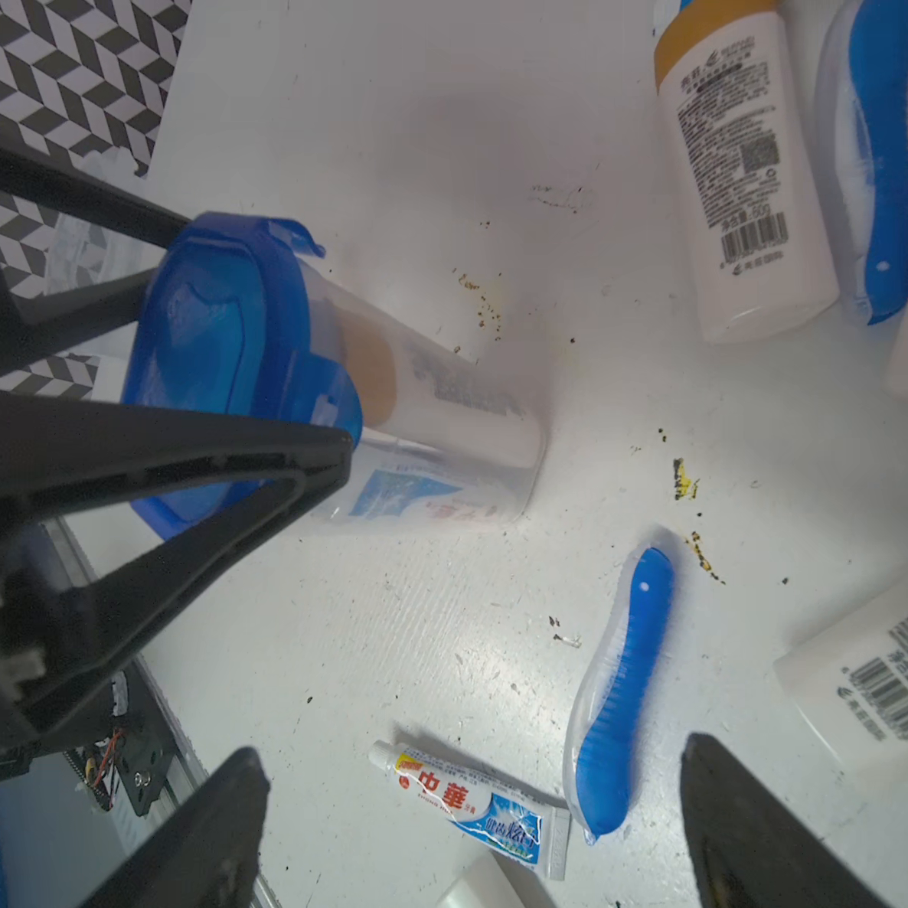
Question: Give the along-axis distance from the fingertip plane to the blue lid at pixel (220, 351). Answer in inches. Leave out the unit.
Answer: 2.7

Question: Hey, is the small toothpaste tube at pixel (521, 826) within 3 inches of your fingertips right now? Answer yes or no.
Answer: no

Question: Say how far the tool tip is from the white bottle at pixel (726, 86). Answer in inches. Leave out the unit.
Answer: 8.7

